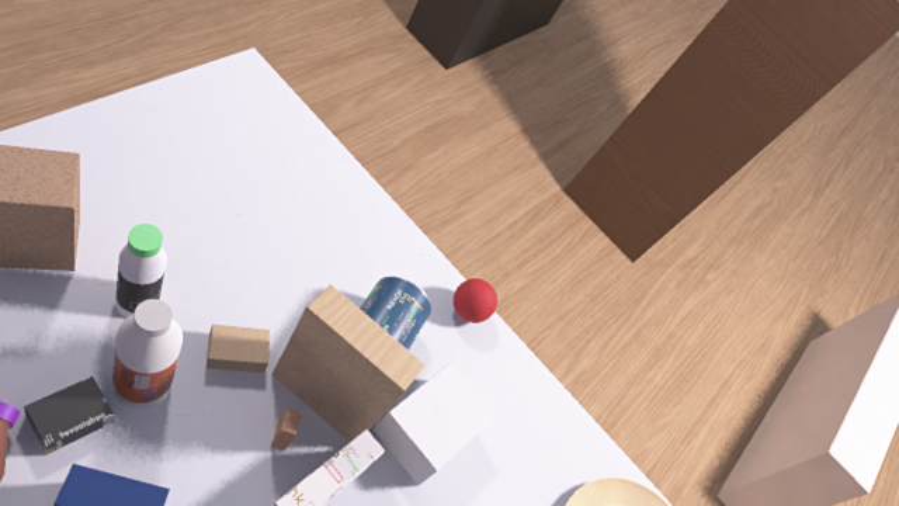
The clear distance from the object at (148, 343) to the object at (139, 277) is 4.3 cm.
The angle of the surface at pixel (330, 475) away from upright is 90°.
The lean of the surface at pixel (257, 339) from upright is 90°.
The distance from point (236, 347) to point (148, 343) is 14.4 cm.
